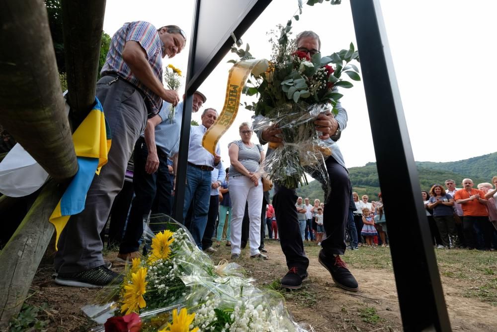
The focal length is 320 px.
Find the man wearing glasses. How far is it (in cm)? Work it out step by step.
Pixel: (125, 124)
Edge pixels: (74, 285), (151, 25)
Span in the image = √((151 - 74)² + (285 - 25)²) = 271 px
Actual span ≈ 150.6 cm
Distance = focal length × actual span / span in the image = 320 × 150.6 / 271 = 177.8 cm
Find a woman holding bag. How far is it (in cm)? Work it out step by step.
Pixel: (246, 190)
Edge pixels: (245, 122), (251, 257)
Span in the image = √((251 - 245)² + (257 - 122)²) = 135 px
Actual span ≈ 138.1 cm
Distance = focal length × actual span / span in the image = 320 × 138.1 / 135 = 327.3 cm
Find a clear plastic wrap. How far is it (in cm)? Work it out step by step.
Pixel: (296, 146)
Edge pixels: (292, 187), (299, 104)
Span in the image = √((299 - 292)² + (187 - 104)²) = 83 px
Actual span ≈ 49.6 cm
Distance = focal length × actual span / span in the image = 320 × 49.6 / 83 = 191.2 cm
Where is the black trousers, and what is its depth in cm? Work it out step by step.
Pixel: (146, 196)
Edge pixels: (135, 251), (158, 149)
Span in the image = √((158 - 135)² + (251 - 149)²) = 105 px
Actual span ≈ 80.1 cm
Distance = focal length × actual span / span in the image = 320 × 80.1 / 105 = 244.1 cm
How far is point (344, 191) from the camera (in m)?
1.925
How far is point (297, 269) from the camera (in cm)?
190.0
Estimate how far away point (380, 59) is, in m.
0.922
